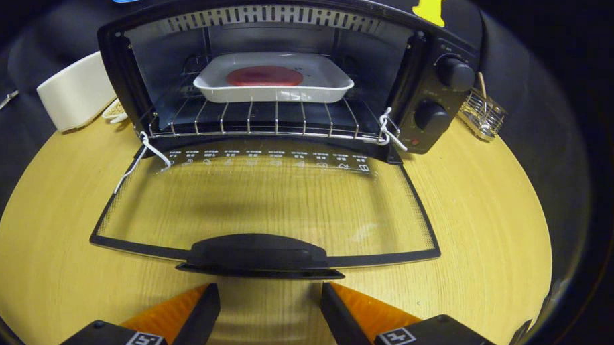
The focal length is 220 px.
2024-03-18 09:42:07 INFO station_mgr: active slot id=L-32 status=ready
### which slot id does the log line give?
L-32

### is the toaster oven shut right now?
no, it's open

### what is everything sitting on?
a light wooden table

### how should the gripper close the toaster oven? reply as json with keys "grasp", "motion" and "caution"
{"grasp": "the black handle on the edge of the door", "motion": "lift and swing the door up slowly until it shuts", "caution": "make sure the tray is fully inside and don't press on the glass"}

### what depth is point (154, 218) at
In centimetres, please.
roughly 16.1 centimeters

